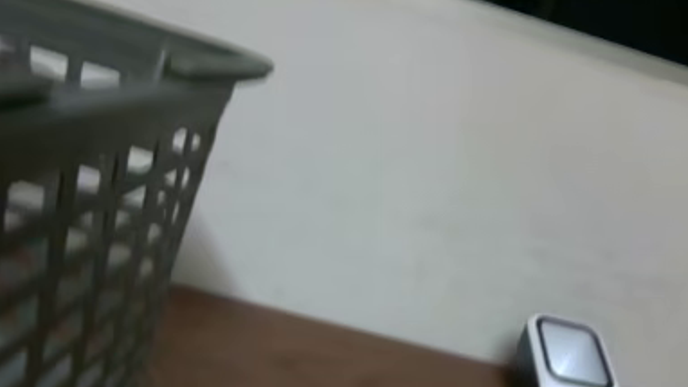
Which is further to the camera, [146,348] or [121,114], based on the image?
[146,348]

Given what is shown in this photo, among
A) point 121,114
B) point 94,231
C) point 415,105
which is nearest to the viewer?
point 121,114

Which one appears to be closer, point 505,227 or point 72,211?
point 72,211

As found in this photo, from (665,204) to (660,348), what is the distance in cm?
17.4

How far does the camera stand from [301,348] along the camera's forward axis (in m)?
0.592

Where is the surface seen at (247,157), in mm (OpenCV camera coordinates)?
(-98, -37, 626)

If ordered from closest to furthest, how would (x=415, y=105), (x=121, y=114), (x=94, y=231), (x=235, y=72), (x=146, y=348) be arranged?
1. (x=121, y=114)
2. (x=94, y=231)
3. (x=235, y=72)
4. (x=146, y=348)
5. (x=415, y=105)

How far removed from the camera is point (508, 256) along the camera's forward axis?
62.7 cm

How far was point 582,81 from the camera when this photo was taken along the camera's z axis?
1.897 feet

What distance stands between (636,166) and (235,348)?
450 millimetres

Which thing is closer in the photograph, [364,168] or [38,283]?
[38,283]

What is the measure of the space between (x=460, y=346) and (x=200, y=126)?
1.528 feet

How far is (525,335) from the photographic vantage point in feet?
1.906

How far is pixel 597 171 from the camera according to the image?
59.8 cm

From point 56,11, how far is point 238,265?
1.075ft

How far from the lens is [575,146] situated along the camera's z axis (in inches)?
23.37

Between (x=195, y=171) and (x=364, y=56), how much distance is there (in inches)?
12.17

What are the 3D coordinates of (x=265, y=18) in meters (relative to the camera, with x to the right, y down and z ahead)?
(-0.075, -0.171, 0.592)

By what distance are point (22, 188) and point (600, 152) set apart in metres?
0.553

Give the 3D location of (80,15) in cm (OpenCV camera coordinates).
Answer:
(-16.9, -11.5, 40.1)

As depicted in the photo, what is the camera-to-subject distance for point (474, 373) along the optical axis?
62.1 centimetres

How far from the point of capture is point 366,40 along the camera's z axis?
0.588 meters

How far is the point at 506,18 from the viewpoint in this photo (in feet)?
1.885
